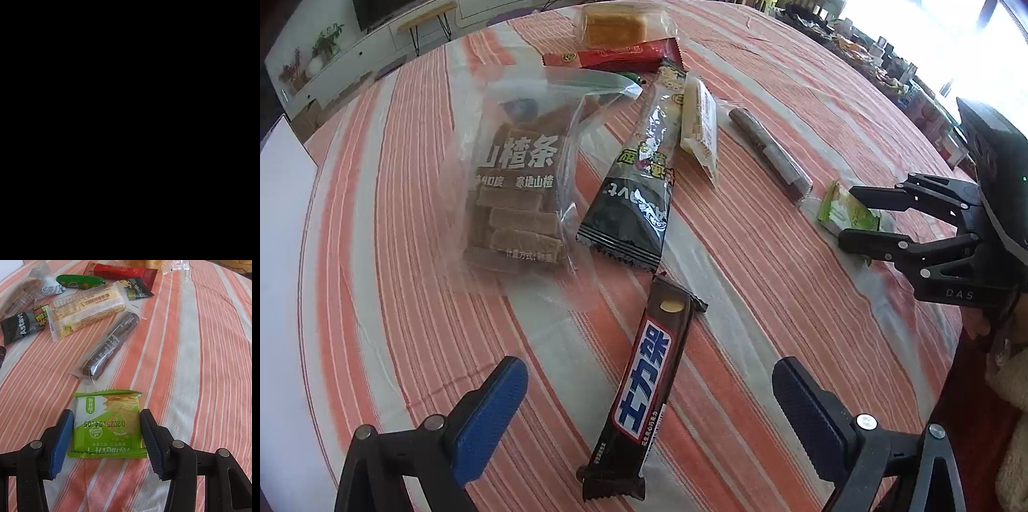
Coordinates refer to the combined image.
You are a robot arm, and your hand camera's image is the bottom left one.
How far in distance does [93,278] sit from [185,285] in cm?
16.4

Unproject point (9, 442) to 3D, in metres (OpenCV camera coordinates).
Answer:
(-0.101, 0.054, 0.110)

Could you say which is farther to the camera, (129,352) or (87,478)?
(129,352)

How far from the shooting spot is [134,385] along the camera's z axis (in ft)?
0.468

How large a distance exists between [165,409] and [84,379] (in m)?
0.077

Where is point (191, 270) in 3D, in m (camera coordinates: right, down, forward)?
(0.168, -0.264, 0.285)

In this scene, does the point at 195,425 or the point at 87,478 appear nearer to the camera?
the point at 87,478

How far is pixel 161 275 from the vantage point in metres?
0.252

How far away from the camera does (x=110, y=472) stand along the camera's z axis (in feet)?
0.353

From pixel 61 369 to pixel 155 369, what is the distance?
92mm

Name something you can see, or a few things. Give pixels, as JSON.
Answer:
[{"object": "long clear-wrapped brown bar", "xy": [109, 347]}]

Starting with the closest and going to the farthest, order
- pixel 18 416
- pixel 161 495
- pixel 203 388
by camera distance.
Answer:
pixel 161 495 < pixel 18 416 < pixel 203 388

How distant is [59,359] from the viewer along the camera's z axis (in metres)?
0.154

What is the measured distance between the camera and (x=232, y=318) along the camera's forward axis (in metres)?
0.202

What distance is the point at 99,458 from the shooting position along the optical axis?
0.368ft

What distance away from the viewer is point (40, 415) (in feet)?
0.410

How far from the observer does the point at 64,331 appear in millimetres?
164

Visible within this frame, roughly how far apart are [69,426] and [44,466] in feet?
0.137
